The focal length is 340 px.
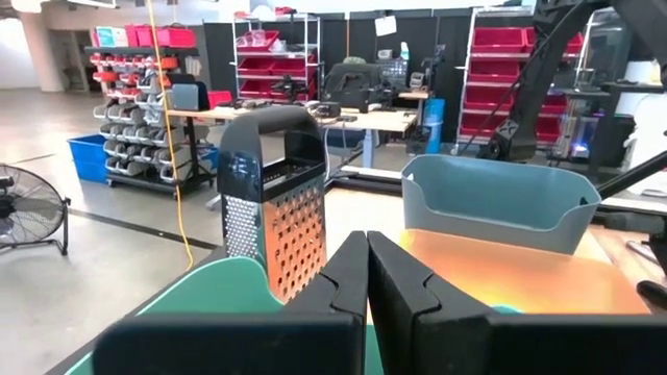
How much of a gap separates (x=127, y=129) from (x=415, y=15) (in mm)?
3641

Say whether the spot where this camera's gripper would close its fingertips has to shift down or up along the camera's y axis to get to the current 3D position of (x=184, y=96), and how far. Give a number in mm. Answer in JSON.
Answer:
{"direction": "up", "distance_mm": 730}

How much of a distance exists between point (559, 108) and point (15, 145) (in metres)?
6.30

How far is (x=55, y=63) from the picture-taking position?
5107 mm

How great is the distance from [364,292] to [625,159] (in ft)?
14.42

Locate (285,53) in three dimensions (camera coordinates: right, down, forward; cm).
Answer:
(-76.3, -204.8, 501.3)

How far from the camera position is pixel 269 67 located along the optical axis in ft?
16.92

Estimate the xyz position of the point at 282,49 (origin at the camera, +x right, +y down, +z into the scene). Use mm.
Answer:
(-798, -2121, 5037)

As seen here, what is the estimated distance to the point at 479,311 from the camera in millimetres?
57

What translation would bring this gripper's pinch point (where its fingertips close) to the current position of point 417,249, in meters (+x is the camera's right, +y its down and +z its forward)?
(0.101, 0.061, 0.354)

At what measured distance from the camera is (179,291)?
258 millimetres

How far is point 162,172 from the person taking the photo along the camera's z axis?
9.406 ft

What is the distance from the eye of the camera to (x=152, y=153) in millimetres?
2893

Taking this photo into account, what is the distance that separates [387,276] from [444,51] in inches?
190.26

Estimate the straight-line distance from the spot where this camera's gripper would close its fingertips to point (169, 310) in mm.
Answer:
209

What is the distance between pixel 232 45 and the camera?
5.25 m

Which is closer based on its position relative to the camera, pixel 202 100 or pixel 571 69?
pixel 202 100

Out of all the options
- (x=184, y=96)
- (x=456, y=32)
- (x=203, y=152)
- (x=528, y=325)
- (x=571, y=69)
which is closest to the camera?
(x=528, y=325)

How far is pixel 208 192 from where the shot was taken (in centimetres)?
311.1

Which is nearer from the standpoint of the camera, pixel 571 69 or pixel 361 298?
pixel 361 298

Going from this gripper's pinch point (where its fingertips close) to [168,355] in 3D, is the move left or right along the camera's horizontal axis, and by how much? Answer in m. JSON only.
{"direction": "left", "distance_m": 0.028}

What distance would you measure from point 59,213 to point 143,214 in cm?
59.1

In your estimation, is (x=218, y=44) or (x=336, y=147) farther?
(x=218, y=44)

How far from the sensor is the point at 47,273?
1921 millimetres

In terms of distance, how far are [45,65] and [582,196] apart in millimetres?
6881

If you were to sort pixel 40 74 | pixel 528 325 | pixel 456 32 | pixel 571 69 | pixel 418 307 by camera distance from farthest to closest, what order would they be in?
pixel 40 74 > pixel 456 32 > pixel 571 69 > pixel 418 307 > pixel 528 325

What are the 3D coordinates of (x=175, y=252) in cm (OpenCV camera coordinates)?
(-103.0, 39.5, 215.3)
